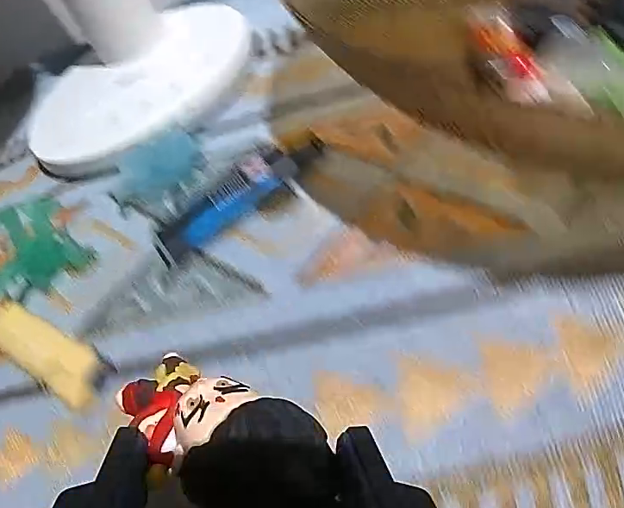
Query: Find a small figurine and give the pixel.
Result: (233, 436)
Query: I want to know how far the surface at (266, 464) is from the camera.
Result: 4.2 inches from the camera.
